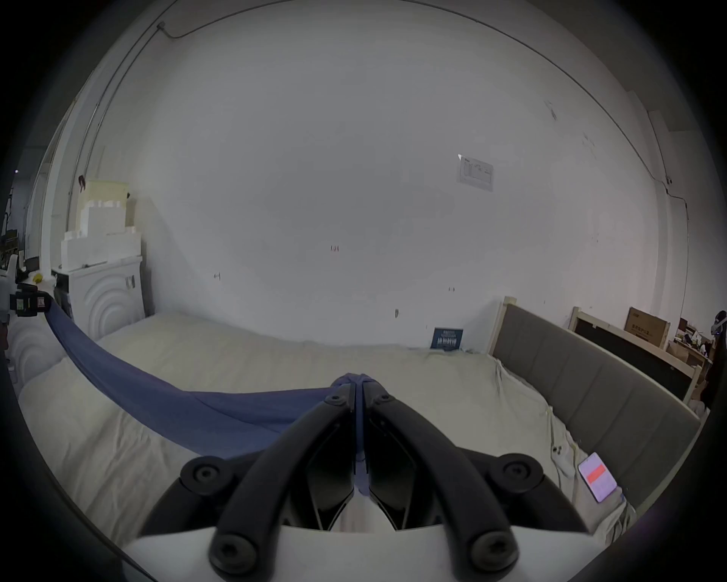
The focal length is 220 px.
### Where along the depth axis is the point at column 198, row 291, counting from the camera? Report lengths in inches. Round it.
39

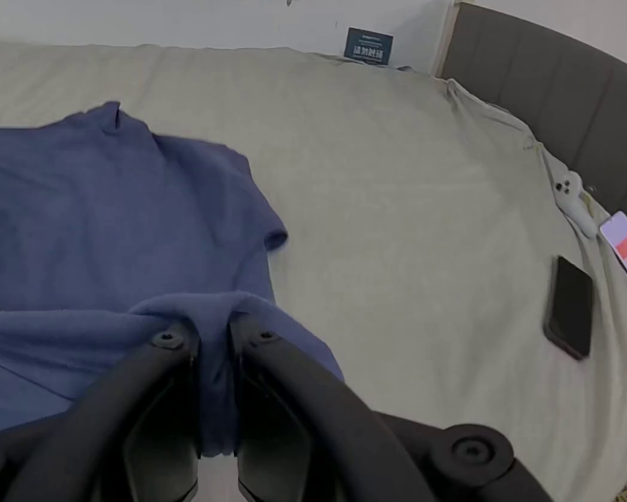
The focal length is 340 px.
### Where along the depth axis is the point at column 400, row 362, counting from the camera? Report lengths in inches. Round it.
11

